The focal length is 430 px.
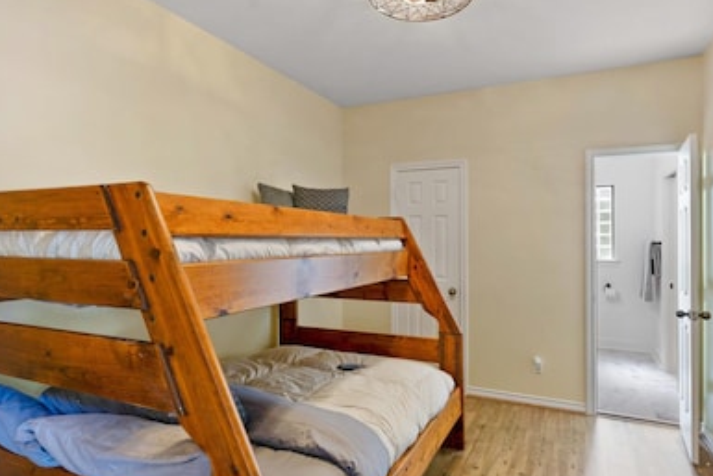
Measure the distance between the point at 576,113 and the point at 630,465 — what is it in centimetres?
252

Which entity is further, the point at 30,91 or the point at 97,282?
the point at 30,91

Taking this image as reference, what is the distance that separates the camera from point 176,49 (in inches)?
109

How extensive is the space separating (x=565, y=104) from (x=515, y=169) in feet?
2.00

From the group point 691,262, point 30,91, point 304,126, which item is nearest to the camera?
point 30,91

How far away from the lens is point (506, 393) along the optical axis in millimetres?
3483

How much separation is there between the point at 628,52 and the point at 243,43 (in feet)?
8.60

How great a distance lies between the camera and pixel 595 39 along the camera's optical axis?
278cm

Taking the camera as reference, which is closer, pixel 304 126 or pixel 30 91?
pixel 30 91

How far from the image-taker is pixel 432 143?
3.95m

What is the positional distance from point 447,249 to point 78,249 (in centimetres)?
306

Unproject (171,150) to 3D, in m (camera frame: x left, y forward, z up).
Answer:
(1.07, 2.72, 0.50)

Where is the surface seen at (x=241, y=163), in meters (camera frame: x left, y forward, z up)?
(0.79, 3.24, 0.51)

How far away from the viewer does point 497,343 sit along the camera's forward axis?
140 inches

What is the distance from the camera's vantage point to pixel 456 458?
256 cm

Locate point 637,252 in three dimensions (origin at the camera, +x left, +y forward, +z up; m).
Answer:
(-3.49, 5.06, -0.20)

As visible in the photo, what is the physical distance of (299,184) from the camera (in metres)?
3.81

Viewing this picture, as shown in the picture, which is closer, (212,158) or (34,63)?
(34,63)

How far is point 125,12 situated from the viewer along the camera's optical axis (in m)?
2.48

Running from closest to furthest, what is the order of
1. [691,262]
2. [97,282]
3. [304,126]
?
[97,282]
[691,262]
[304,126]

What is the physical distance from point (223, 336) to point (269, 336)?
48 cm

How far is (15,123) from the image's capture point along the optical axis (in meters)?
2.02

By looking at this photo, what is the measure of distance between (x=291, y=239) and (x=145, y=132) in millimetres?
1409
